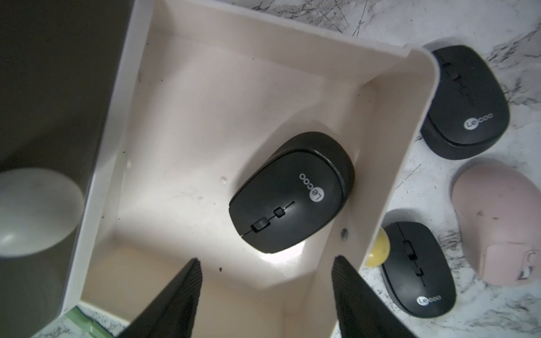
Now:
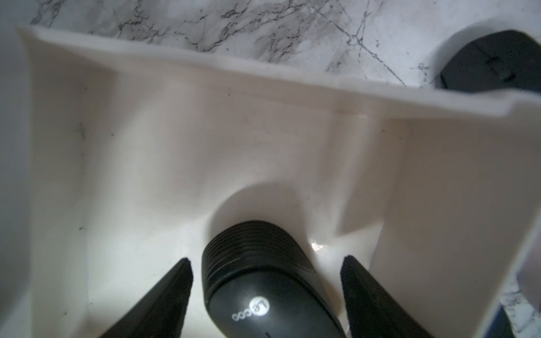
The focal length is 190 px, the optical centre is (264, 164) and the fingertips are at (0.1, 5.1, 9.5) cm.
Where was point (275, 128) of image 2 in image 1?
[284, 88]
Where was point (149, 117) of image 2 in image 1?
[192, 70]
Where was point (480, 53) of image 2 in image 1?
[440, 59]
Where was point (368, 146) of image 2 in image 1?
[348, 109]
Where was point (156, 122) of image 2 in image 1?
[197, 75]
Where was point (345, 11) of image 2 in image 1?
[345, 18]
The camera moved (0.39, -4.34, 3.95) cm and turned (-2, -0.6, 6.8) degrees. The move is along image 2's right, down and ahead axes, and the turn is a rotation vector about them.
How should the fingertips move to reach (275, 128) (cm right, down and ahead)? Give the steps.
Same point in image 1: (284, 88)
Lens distortion: small, but non-square pixels can throw off triangulation
Depth ~ 10.7 cm
Right of the camera ~ 0.7 cm
Down from the camera ~ -1.9 cm
From the fingertips = (right, down, depth) - fingertips = (0.7, -1.9, 10.7) - (0.1, 5.1, 9.5) = (0.6, -7.0, 1.2) cm
Between the fingers? no
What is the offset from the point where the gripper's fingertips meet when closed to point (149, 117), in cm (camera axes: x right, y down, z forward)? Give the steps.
Same point in image 1: (192, 70)
Lens distortion: small, but non-square pixels can throw off triangulation
Depth ~ 10.5 cm
Right of the camera = (x - centre x) * depth / focal length = (149 - 264) * 10.5 / 190 = -6.4 cm
Down from the camera = (y - centre y) * depth / focal length = (117 - 164) * 10.5 / 190 = -2.6 cm
From the fingertips = (right, down, depth) - fingertips = (-6.4, -2.6, 10.5) - (0.1, 5.1, 9.5) = (-6.5, -7.7, 1.0) cm
Between the fingers? no
